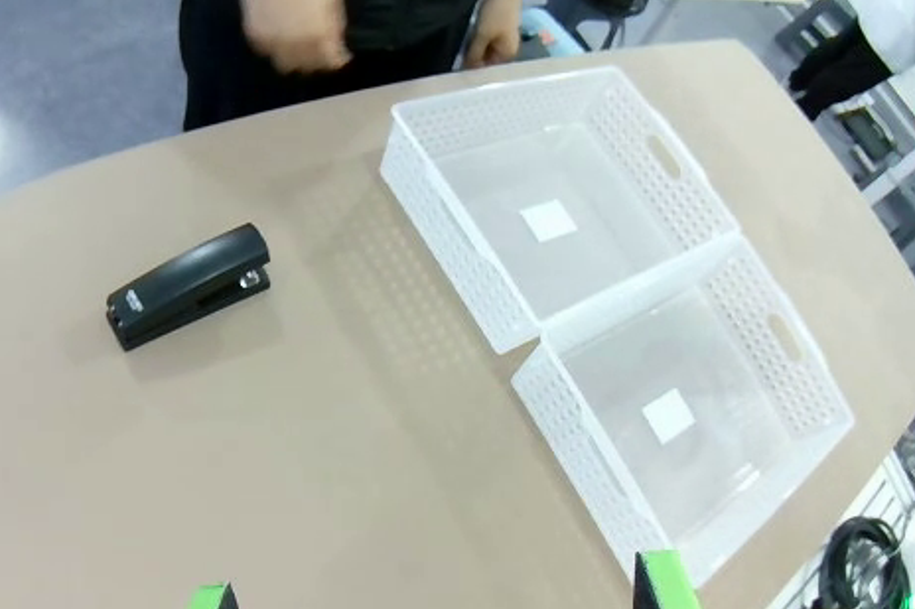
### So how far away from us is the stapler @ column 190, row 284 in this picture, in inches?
18 in

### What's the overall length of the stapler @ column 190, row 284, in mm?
117 mm

